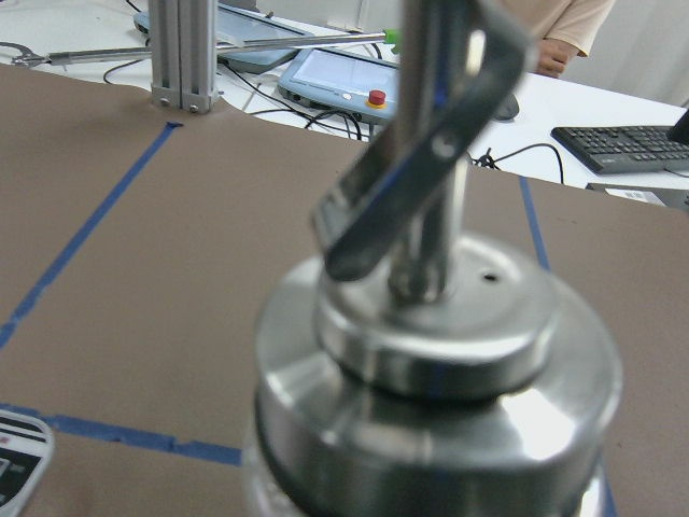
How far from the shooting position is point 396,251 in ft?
0.448

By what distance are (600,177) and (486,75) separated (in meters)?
0.848

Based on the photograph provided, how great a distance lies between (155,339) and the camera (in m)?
0.337

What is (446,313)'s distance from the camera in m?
0.137

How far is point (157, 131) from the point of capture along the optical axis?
52.6 centimetres

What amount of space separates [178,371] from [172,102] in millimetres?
348

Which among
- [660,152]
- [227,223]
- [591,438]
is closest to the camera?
[591,438]

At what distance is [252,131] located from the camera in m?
0.561

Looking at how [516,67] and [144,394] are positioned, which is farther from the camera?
[144,394]

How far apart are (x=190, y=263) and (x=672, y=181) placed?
0.859 metres

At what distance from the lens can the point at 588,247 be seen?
511 mm

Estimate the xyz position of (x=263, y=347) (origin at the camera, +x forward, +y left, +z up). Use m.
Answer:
(0.146, 0.024, -0.027)

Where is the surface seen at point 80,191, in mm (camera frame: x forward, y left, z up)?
(437, 233, 58)

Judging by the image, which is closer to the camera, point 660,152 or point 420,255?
point 420,255

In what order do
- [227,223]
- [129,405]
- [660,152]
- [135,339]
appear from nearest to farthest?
1. [129,405]
2. [135,339]
3. [227,223]
4. [660,152]

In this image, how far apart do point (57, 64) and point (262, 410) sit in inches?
33.75

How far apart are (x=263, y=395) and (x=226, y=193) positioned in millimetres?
356

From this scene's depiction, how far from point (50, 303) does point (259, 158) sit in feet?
0.829

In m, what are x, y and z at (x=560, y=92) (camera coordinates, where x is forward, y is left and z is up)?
(1.124, -0.485, 0.373)

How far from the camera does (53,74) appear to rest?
0.577m

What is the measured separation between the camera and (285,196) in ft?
1.586

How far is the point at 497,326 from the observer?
0.133 meters

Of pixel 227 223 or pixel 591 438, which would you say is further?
pixel 227 223
